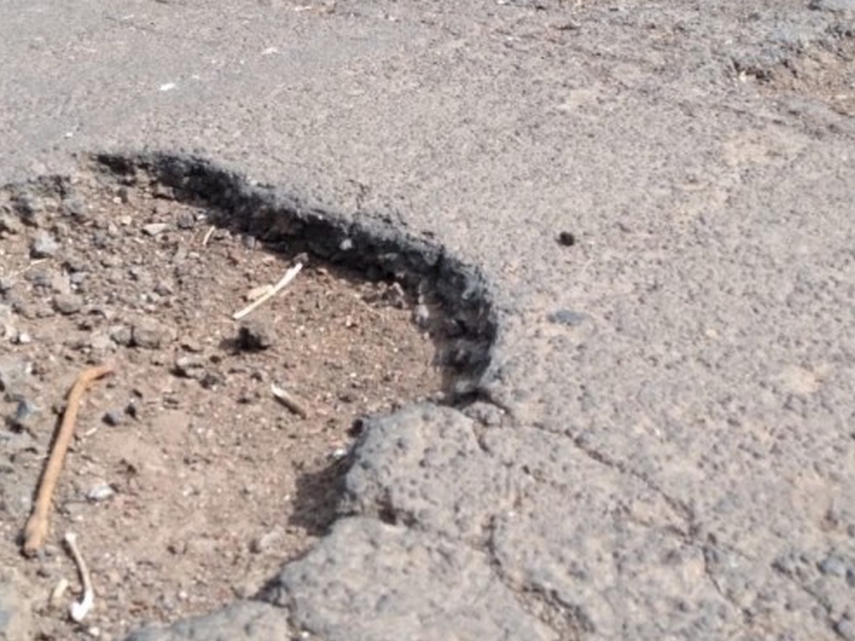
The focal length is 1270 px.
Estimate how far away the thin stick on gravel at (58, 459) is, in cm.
201.6
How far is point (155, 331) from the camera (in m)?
2.447
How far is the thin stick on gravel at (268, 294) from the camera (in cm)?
258.8
